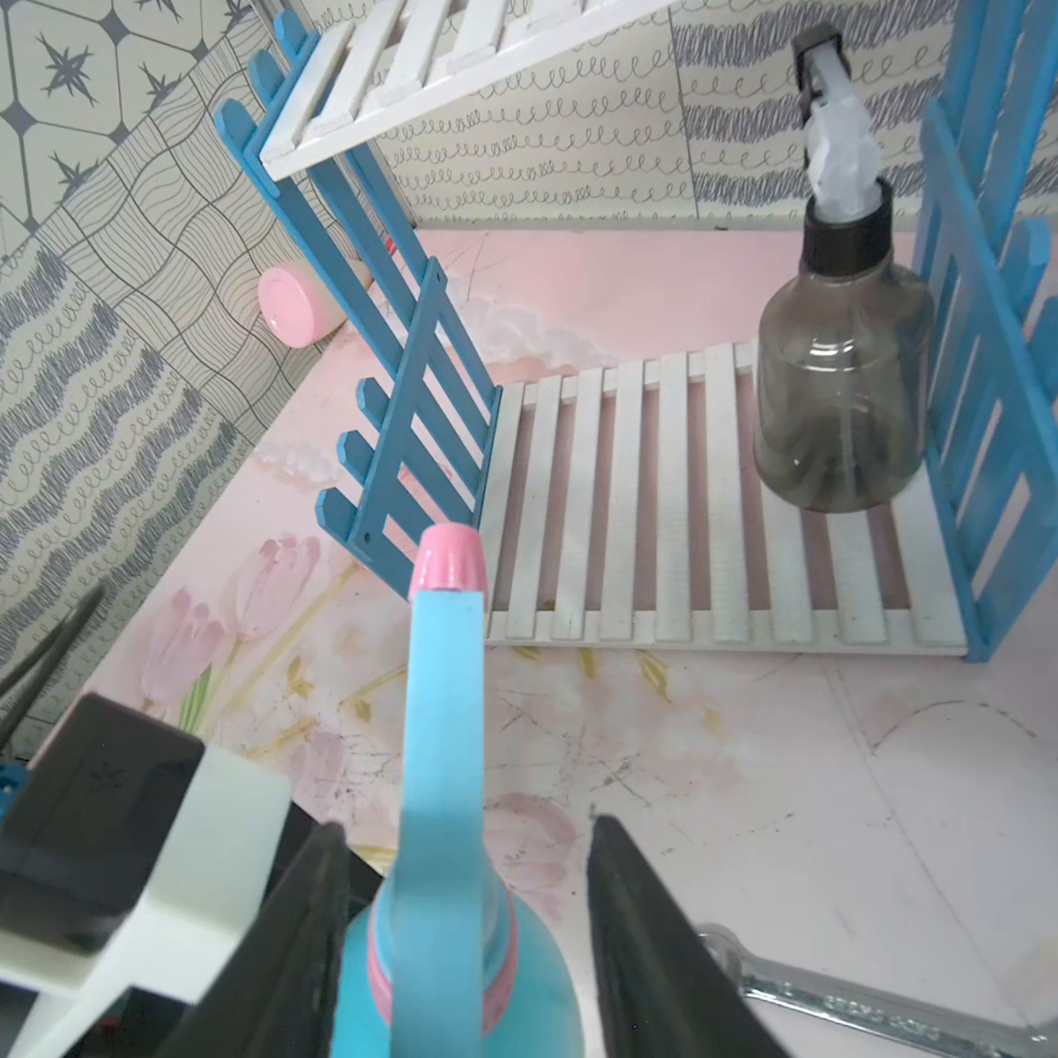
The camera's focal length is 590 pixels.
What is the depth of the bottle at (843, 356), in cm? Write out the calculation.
Real span ≈ 19.2 cm
Edge pixels: (832, 512), (863, 106)
Apparent span = sqrt((863 - 832)^2 + (512 - 106)^2) = 407 px
Depth = focal length * real span / apparent span = 590 * 19.2 / 407 = 27.8 cm
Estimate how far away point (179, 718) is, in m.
0.51
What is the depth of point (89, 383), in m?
0.57
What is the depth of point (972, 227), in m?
0.24
